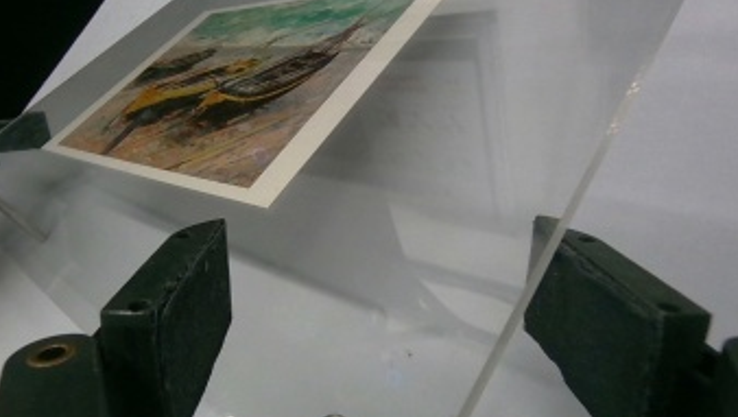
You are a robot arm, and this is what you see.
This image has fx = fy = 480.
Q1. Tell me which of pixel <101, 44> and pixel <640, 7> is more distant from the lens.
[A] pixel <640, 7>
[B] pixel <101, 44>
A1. [B] pixel <101, 44>

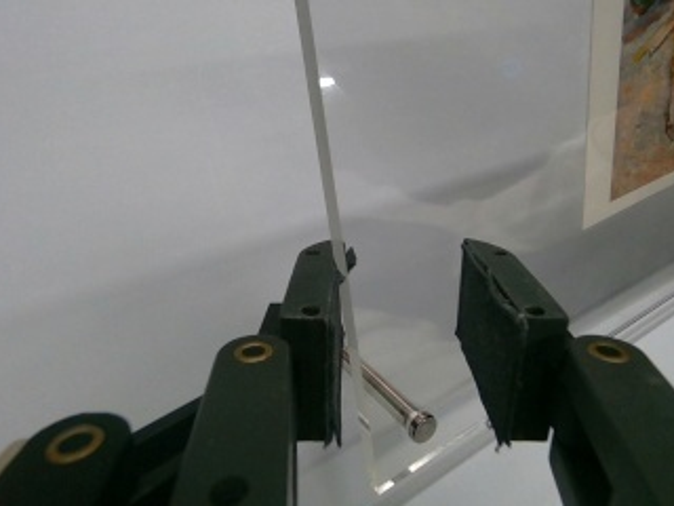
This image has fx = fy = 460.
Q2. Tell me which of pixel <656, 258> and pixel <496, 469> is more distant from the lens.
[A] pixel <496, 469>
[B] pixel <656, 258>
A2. [B] pixel <656, 258>

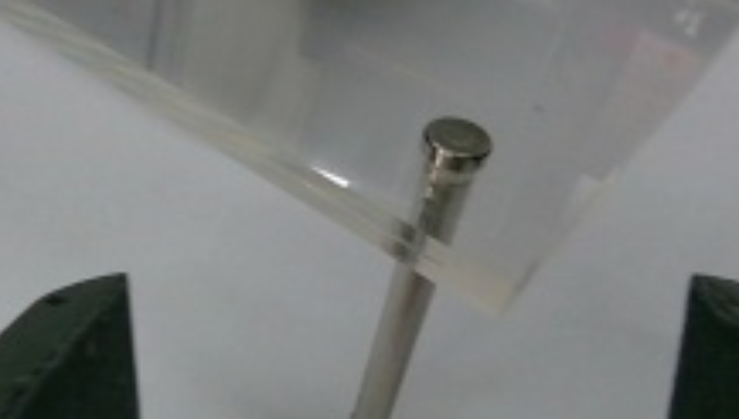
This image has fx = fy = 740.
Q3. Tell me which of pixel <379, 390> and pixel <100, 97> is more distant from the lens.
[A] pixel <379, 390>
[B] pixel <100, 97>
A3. [B] pixel <100, 97>

